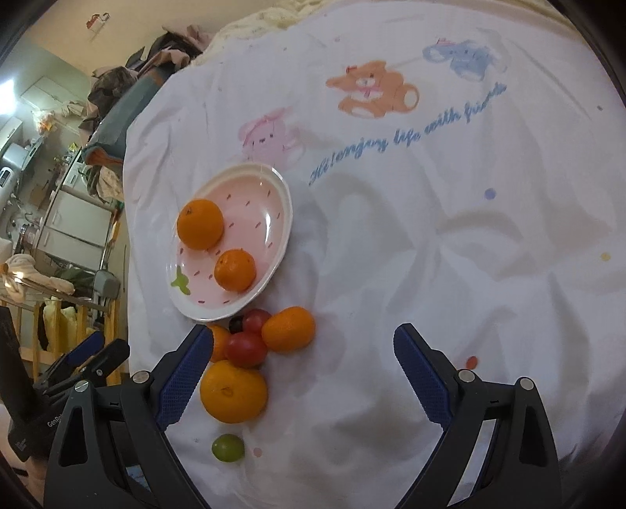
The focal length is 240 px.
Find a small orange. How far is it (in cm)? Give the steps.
Location: (235, 270)
Endpoints: (220, 286), (251, 255)
Size in the image = √((251 - 220)² + (286 - 255)²) = 44 px
Real size ≈ 4.4 cm
Depth = focal length × real size / size in the image = 240 × 4.4 / 44 = 24.0 cm
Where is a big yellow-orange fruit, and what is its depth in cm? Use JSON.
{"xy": [234, 390], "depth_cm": 17.6}
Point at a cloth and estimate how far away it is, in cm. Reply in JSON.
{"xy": [430, 234], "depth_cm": 17.7}
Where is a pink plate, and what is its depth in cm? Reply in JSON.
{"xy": [250, 211], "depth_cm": 28.8}
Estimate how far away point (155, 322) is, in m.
0.28
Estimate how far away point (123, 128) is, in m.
0.41
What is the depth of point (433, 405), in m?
0.07
